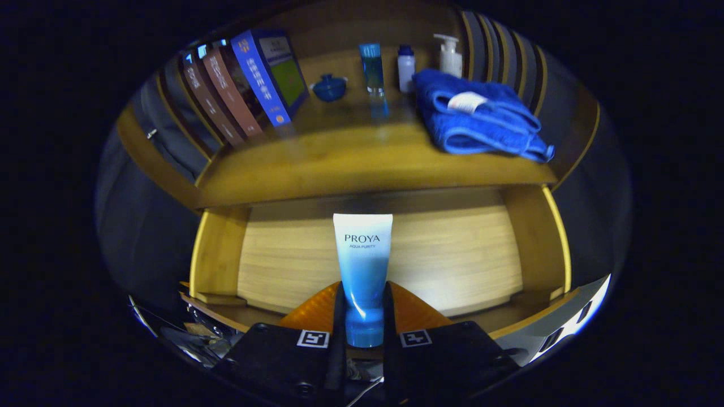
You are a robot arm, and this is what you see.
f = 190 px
The counter located at <362, 158> to the open drawer located at <449, 256>, how far in cm?
=> About 18.8cm.
I need the actual distance from the spot at pixel <232, 165> to the spot at pixel <492, 256>, not the on-screen one. Answer in cm.
=> About 43.5cm.
In the actual world, the spot at pixel <414, 316> is how far from the spot at pixel <320, 255> in cm?
=> About 20.1cm.
So how far away from us is the open drawer located at <449, 256> in this picture in cm?
=> About 23.3cm.
In this picture, how far from the camera is the counter located at <362, 158> in cm?
=> About 19.9cm.
Judging by depth only, is the spot at pixel <492, 256> nearer to the viewer than the spot at pixel <414, 316>?
=> No.
What is the direct line distance between the spot at pixel <343, 75> and the spot at pixel <310, 133> in cm?
=> About 22.2cm.
I'm trying to figure out if the spot at pixel <354, 97> or the spot at pixel <320, 255> is closer to the camera. Which?
=> The spot at pixel <320, 255>.
